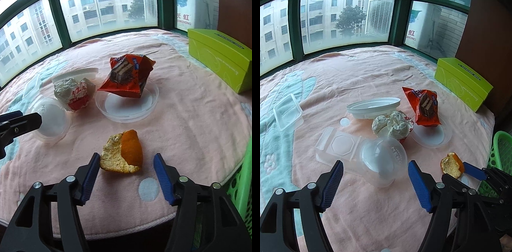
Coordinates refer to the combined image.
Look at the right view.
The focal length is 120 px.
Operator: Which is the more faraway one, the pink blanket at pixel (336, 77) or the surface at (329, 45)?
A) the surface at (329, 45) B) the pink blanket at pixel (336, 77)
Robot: A
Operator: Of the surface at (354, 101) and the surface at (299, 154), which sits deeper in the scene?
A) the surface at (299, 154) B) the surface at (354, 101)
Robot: B
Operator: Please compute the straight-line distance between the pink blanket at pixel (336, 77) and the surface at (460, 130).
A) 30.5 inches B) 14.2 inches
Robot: B
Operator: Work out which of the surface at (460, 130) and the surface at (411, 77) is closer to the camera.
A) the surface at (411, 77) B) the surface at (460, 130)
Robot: B
